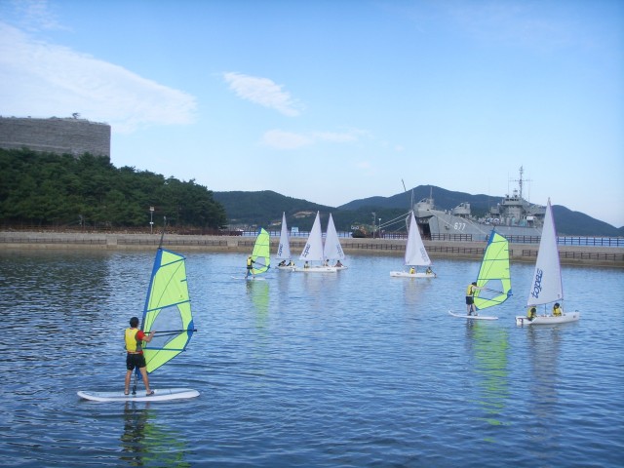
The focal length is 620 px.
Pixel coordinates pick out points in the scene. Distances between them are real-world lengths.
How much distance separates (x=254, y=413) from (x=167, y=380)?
4.06 metres

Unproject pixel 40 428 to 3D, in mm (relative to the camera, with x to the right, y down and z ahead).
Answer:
(-6390, 4578, 14477)

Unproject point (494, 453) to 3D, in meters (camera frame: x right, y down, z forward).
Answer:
(4.06, 4.88, 13.66)

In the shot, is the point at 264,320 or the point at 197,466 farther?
the point at 264,320

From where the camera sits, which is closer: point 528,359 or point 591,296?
point 528,359

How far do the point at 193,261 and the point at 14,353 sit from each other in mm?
49539

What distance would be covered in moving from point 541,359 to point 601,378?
2.86 m

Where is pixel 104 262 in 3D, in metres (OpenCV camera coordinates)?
(-21.47, 2.98, 63.75)

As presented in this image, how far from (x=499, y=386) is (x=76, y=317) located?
20006 millimetres

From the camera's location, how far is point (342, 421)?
50.5ft

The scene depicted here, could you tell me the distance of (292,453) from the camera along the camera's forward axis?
13.4 m

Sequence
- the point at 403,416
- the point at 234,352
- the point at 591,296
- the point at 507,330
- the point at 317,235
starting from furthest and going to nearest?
1. the point at 317,235
2. the point at 591,296
3. the point at 507,330
4. the point at 234,352
5. the point at 403,416

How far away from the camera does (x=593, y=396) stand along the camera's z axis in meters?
18.4

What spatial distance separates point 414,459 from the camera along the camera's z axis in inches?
519

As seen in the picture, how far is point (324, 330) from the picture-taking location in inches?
1110

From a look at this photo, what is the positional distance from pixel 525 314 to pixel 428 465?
2441 centimetres

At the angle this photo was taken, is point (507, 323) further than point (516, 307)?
No

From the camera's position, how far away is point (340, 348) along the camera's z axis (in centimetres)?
2397

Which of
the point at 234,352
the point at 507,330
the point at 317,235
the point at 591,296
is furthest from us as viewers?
the point at 317,235

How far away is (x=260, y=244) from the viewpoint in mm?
53312

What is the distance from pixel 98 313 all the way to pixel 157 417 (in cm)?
1688

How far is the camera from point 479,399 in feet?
57.4

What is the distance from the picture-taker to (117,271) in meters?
54.0
